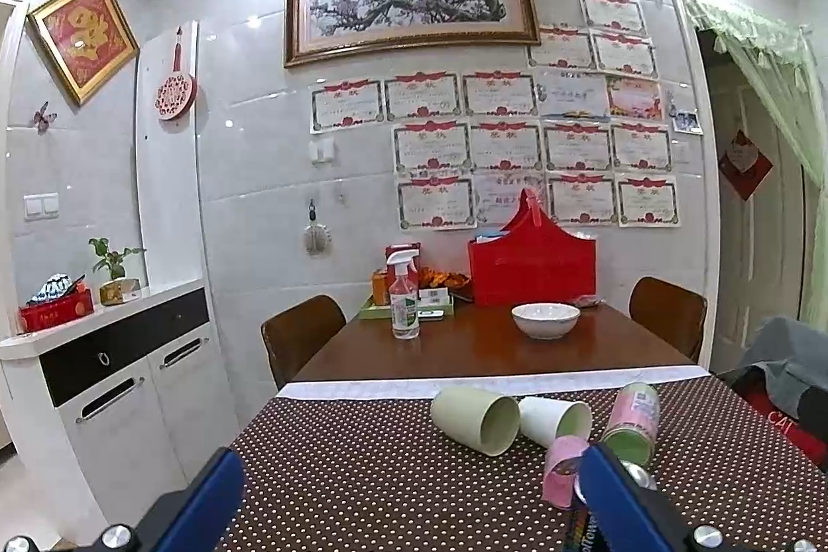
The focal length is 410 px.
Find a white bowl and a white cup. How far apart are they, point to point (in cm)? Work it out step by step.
White bowl: pixel (537, 319), depth ≈ 91.0 cm
White cup: pixel (544, 418), depth ≈ 48.6 cm
Offset across the image ≈ 18.7 cm
Depth offset = 91.0 - 48.6 = 42.4 cm
Straight-line distance = sqrt(offset across the image^2 + depth offset^2) = sqrt(18.7^2 + 42.4^2) = 46.3 cm
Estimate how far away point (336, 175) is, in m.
1.441
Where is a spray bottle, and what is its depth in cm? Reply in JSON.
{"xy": [400, 295], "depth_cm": 101.8}
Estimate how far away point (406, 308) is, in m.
1.021
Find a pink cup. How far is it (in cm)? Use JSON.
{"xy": [559, 475], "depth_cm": 38.2}
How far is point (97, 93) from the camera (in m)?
1.127
